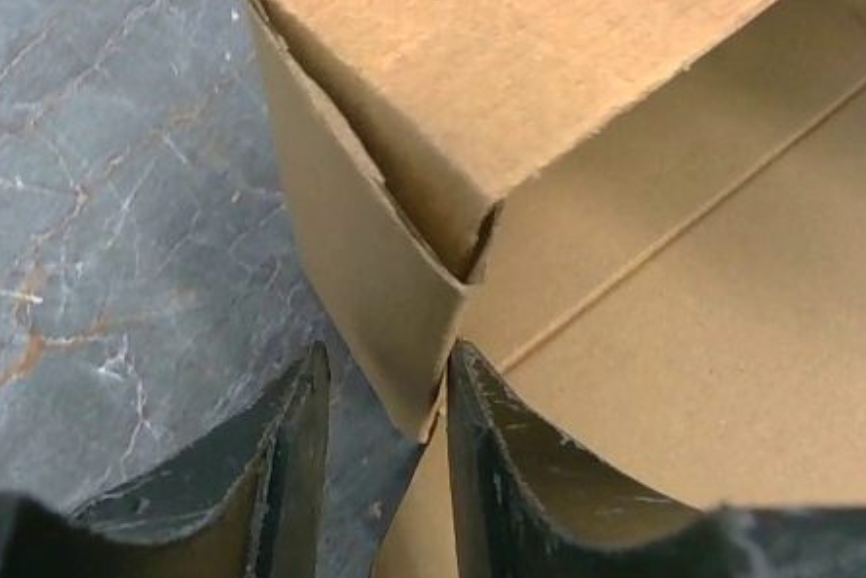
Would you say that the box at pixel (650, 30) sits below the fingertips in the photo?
no

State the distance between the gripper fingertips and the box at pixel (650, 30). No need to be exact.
0.08 m

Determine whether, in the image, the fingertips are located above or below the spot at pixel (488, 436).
above

